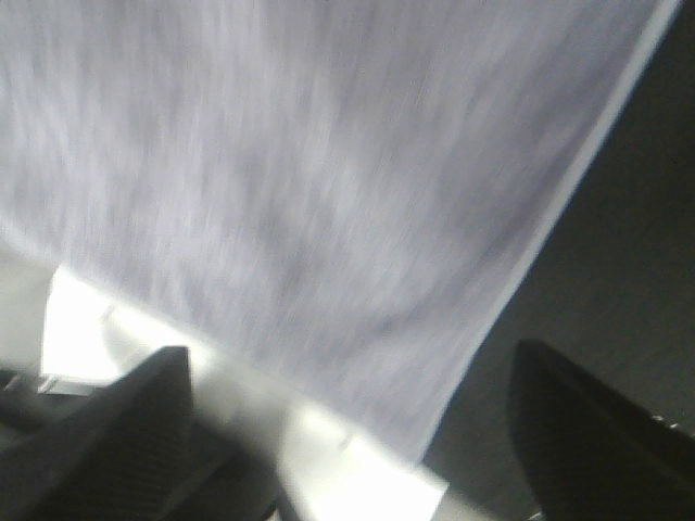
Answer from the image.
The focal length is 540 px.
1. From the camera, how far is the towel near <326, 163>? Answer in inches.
9.6 in.
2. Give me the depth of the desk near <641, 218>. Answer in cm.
20.8 cm.
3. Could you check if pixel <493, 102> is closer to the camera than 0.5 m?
Yes.
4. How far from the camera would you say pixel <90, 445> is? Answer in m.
0.078 m.
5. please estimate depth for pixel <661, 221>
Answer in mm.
206 mm.
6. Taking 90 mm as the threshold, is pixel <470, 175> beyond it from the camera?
Yes.
